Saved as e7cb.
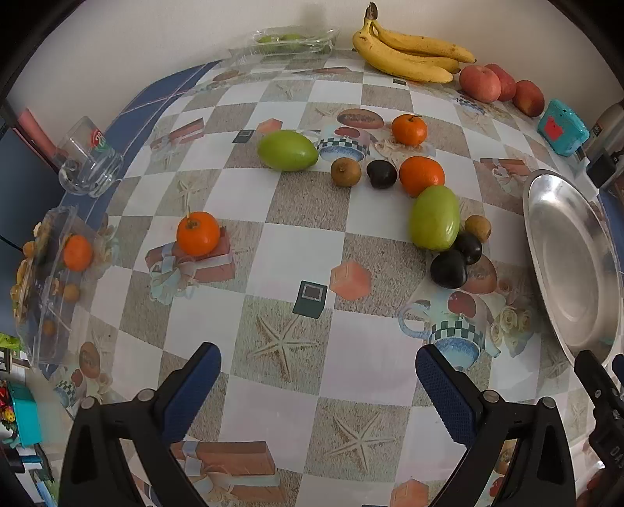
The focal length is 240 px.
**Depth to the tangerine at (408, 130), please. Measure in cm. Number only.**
19.0

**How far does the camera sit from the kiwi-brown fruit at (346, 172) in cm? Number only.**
17.9

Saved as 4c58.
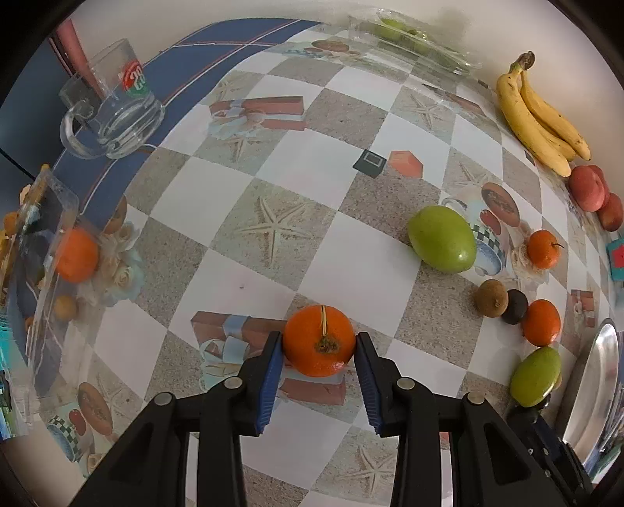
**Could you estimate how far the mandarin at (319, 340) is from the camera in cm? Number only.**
10.2

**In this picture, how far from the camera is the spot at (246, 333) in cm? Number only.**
13.7

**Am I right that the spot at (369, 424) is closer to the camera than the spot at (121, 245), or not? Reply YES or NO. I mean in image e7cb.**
YES.

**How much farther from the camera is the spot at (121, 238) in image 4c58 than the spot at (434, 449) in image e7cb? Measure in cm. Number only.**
2.1

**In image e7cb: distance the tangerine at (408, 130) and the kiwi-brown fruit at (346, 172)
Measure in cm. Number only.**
8.9

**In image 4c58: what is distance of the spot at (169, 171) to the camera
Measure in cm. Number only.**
16.0

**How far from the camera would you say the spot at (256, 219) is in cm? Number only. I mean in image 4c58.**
15.4

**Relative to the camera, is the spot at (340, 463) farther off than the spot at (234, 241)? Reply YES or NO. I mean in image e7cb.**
NO.

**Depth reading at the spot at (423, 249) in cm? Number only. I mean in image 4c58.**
13.2

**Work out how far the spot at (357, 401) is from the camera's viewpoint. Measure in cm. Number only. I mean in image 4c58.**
13.1

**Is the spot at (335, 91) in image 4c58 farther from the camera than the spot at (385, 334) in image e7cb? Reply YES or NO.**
YES.

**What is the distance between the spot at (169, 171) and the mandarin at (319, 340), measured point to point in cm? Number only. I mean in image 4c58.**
18.0

